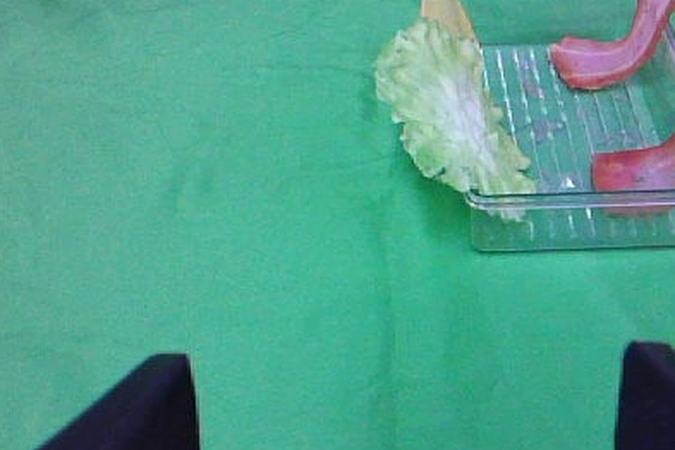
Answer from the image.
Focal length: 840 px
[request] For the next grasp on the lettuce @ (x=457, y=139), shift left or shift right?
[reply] right
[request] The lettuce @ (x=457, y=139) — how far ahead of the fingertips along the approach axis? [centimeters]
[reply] 30.5 cm
